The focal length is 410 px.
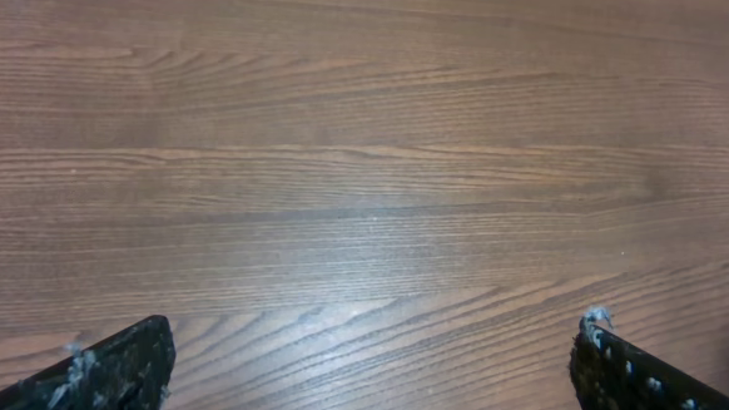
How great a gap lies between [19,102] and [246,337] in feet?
1.00

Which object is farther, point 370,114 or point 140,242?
point 370,114

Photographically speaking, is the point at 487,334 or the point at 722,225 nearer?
the point at 487,334

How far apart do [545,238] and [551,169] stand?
9.3cm

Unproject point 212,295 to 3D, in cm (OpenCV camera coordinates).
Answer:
(-12.7, 7.5, 34.6)

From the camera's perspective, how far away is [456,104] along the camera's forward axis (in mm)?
488

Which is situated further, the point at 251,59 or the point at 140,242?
the point at 251,59

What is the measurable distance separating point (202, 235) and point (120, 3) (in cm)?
29.3

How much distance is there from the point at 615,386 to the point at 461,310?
0.31m

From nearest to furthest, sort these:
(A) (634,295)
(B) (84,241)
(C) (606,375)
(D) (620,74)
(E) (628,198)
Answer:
(C) (606,375) → (B) (84,241) → (A) (634,295) → (E) (628,198) → (D) (620,74)

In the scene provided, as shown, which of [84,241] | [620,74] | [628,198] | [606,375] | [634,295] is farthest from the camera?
[620,74]

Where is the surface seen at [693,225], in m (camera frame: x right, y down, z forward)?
(0.407, 0.025, 0.485)

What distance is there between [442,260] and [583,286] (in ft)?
0.52

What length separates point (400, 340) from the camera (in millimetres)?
360

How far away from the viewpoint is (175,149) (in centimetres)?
39.2

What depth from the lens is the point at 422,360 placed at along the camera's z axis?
14.05 inches

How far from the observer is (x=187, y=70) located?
0.43m

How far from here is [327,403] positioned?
1.079 ft

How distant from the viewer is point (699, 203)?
19.76 inches

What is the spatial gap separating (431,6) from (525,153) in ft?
0.81

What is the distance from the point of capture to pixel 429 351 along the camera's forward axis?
0.36 metres

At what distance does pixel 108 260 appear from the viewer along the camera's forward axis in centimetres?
34.1

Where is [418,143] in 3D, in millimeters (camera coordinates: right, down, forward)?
(61, -69, 452)
